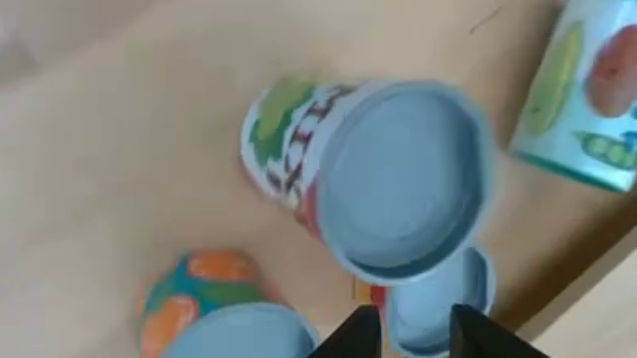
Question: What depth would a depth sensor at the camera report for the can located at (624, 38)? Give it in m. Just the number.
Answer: 0.23

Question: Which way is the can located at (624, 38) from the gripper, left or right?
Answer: right

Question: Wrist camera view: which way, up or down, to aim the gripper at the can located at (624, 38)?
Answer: up

